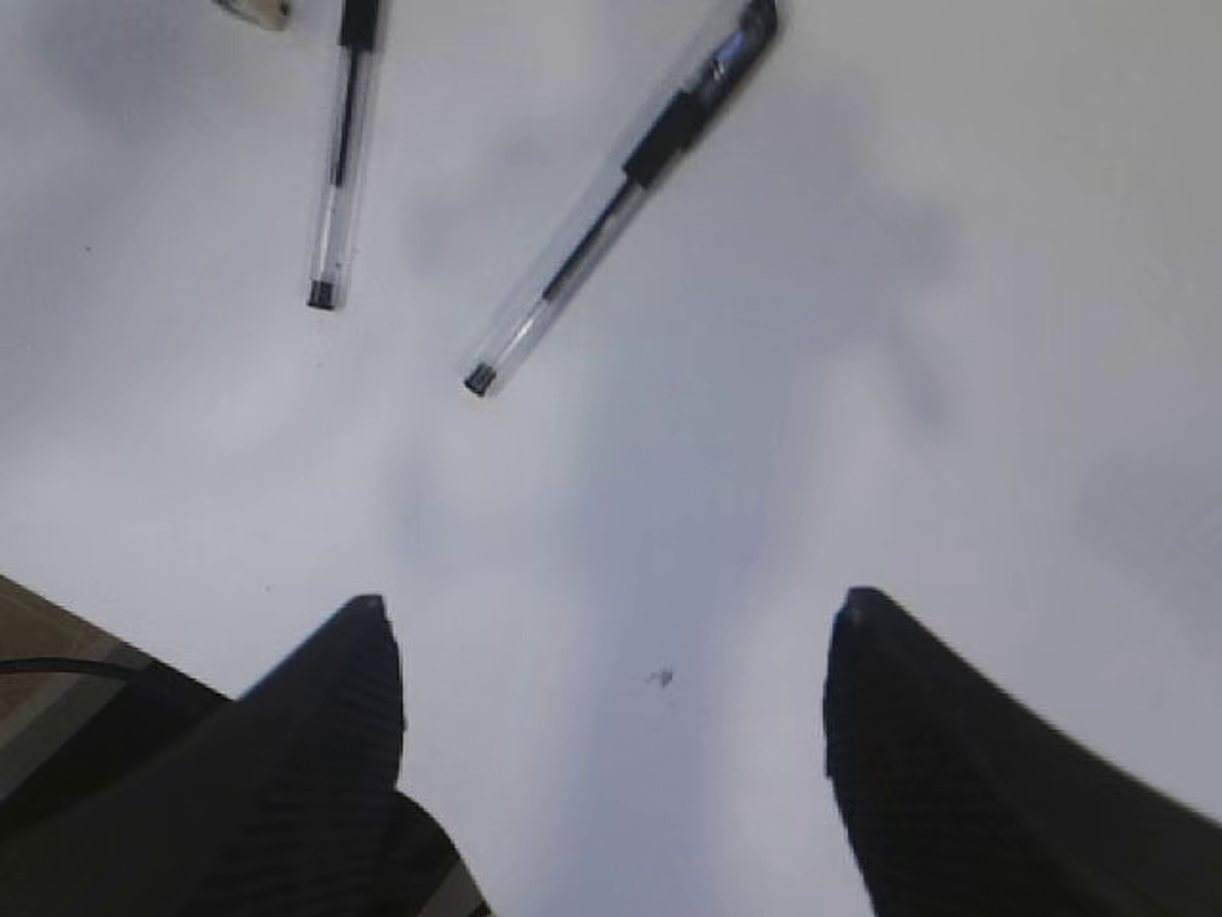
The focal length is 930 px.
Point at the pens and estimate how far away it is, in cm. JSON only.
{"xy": [623, 191], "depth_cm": 29.2}
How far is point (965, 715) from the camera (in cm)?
8.7
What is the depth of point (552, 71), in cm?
29.8
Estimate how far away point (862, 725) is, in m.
0.105
